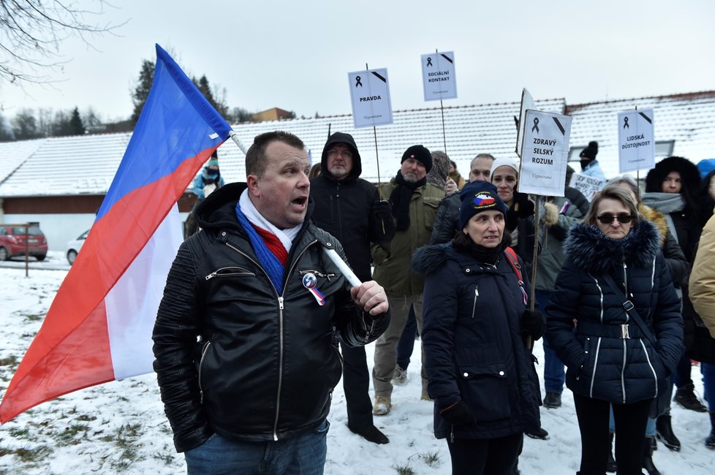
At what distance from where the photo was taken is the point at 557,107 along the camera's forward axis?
69.9 feet

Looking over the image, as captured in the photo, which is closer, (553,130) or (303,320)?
(303,320)

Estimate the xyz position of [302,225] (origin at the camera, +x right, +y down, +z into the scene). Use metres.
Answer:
(-0.24, -0.05, 2.23)

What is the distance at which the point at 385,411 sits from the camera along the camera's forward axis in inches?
182

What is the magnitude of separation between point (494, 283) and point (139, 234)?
2004 mm

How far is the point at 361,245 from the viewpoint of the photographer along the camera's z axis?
419 cm

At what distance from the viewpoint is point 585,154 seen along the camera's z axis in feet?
24.7

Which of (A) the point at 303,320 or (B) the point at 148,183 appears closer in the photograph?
(A) the point at 303,320

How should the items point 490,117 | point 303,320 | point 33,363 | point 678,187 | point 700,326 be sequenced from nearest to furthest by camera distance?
point 303,320
point 33,363
point 700,326
point 678,187
point 490,117

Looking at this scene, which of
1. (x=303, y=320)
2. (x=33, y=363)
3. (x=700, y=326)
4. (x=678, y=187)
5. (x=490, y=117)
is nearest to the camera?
(x=303, y=320)

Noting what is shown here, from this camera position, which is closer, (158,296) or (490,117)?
(158,296)

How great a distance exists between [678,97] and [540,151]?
21012mm

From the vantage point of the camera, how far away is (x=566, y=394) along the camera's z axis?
5113mm

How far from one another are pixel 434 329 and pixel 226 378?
1.25 m

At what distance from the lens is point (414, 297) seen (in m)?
4.75

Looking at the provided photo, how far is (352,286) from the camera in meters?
2.24

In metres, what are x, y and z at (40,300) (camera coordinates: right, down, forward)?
(-5.37, 1.07, 8.71)

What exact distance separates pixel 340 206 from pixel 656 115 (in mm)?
19998

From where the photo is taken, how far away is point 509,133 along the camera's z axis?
21047 mm

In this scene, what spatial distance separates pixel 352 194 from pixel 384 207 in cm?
28

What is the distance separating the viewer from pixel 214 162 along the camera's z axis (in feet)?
19.1

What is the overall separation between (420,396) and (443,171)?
2239 millimetres

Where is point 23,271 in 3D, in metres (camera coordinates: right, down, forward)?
(-8.85, 0.90, 13.63)
